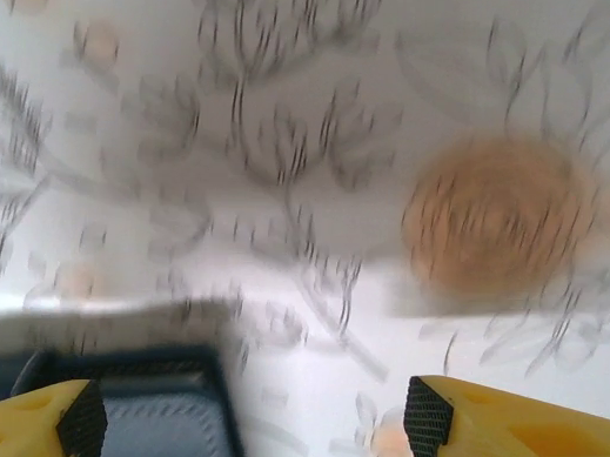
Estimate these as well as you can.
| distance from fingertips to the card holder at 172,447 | 2.7 cm |
